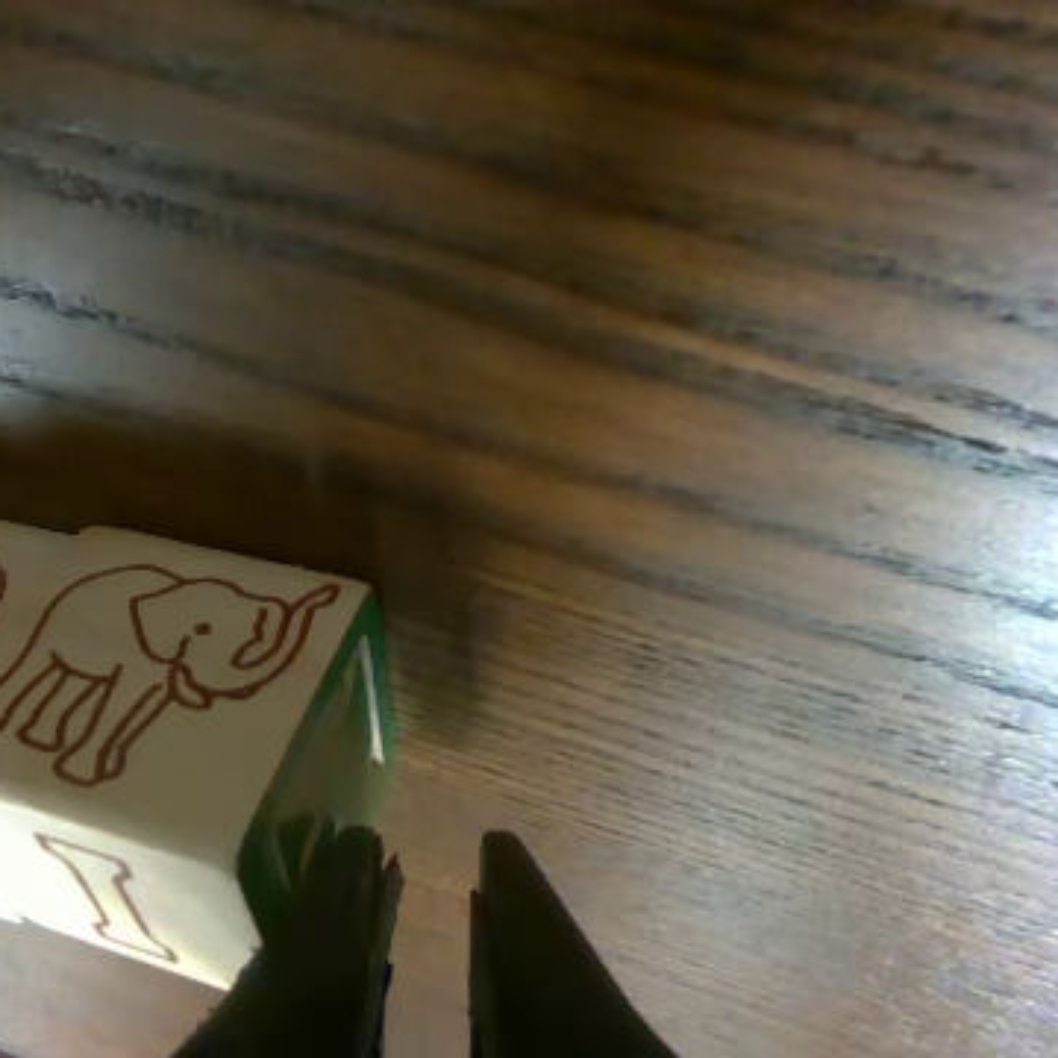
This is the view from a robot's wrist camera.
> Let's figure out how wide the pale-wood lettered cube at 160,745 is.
~0.045 m
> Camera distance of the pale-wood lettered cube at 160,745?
~0.079 m
